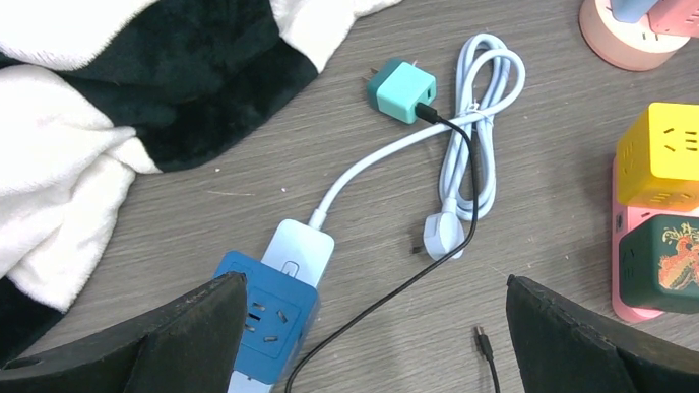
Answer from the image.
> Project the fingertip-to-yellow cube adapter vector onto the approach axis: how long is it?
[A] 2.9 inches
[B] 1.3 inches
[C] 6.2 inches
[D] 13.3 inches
C
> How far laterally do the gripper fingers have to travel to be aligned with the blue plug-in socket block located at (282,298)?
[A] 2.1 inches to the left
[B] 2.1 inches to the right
A
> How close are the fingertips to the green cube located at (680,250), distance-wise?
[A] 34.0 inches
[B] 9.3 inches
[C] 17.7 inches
B
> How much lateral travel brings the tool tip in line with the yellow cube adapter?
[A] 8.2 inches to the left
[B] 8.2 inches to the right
B
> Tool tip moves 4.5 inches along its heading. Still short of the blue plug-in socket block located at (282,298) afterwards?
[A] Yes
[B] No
B
